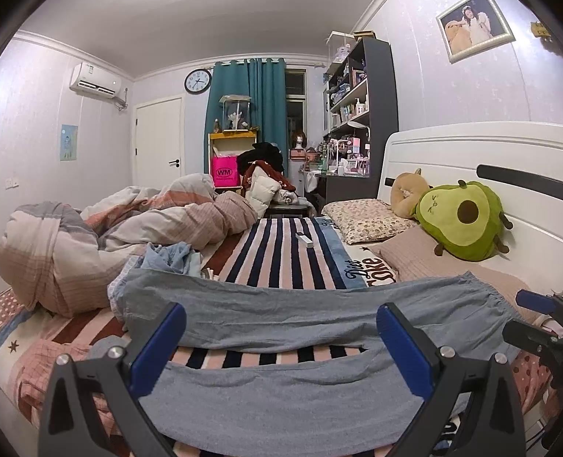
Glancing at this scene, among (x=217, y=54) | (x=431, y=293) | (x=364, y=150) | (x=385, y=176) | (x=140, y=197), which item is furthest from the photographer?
(x=217, y=54)

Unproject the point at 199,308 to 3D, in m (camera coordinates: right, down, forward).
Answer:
(-0.164, 0.159, 0.411)

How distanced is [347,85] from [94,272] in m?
2.367

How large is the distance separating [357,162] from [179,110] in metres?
2.654

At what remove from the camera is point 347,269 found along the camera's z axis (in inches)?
29.90

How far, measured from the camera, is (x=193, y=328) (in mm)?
385

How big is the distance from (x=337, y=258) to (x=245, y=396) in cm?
64.2

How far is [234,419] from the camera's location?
0.239 metres

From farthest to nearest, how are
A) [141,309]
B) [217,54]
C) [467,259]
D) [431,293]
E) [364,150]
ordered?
[217,54]
[364,150]
[467,259]
[431,293]
[141,309]

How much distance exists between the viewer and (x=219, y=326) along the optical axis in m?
0.414

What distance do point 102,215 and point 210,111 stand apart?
8.754ft

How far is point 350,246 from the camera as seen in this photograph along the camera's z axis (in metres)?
0.965

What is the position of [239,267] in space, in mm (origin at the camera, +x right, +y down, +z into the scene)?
(-152, 140, 787)

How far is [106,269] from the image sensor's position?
46.2 cm

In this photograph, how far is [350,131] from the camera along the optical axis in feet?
7.270

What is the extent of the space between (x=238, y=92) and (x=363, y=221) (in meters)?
2.658

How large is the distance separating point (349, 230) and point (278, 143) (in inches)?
87.67

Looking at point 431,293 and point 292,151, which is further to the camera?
point 292,151

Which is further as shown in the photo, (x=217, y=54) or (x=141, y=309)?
(x=217, y=54)

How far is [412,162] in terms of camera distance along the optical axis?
3.712 feet

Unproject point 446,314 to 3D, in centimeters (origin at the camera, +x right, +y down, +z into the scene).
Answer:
(36.1, 18.4, 36.6)

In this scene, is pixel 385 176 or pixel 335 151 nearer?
pixel 385 176

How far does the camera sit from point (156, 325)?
0.085 meters
